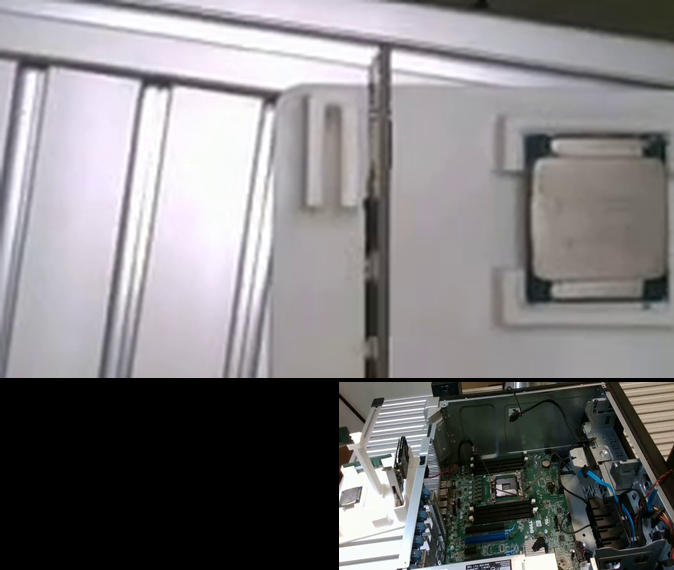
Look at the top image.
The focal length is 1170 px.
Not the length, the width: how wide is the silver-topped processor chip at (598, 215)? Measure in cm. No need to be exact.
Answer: 4
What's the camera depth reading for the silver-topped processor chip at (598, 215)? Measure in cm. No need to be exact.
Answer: 36
